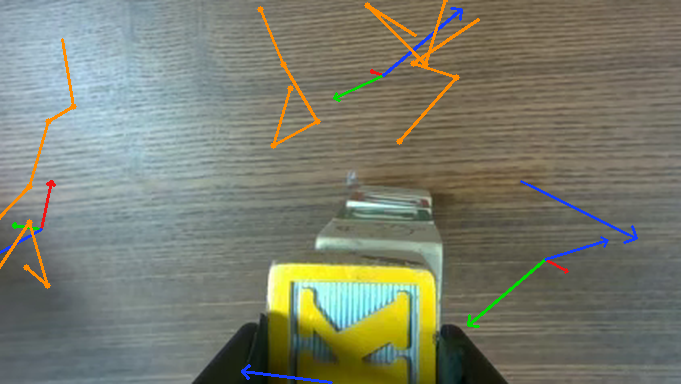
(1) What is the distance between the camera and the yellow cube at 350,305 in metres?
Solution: 0.090
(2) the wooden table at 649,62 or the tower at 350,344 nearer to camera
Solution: tower
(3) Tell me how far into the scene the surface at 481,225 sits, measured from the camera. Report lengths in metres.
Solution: 0.239
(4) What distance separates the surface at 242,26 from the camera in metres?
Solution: 0.243
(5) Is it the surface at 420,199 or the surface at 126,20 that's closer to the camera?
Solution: surface at 420,199
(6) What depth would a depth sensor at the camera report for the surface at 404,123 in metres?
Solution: 0.239
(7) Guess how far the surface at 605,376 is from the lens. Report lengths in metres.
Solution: 0.240
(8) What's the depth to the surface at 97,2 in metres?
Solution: 0.249
